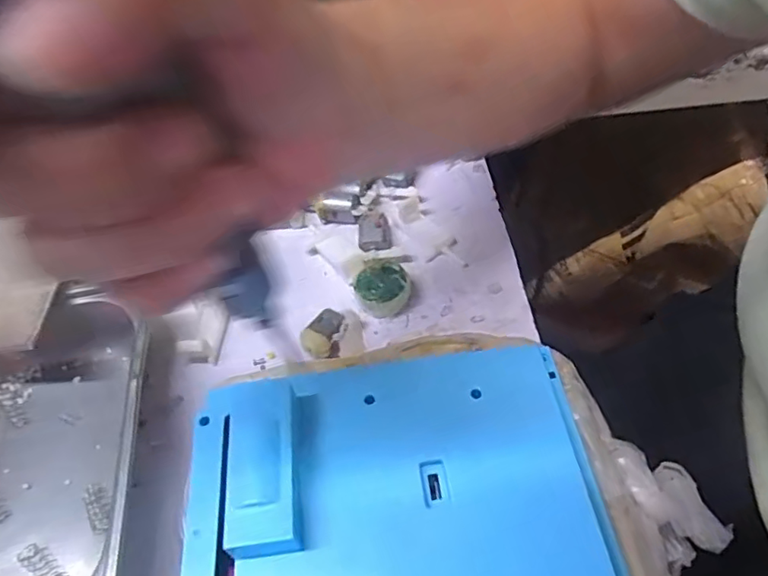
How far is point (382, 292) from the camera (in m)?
0.33
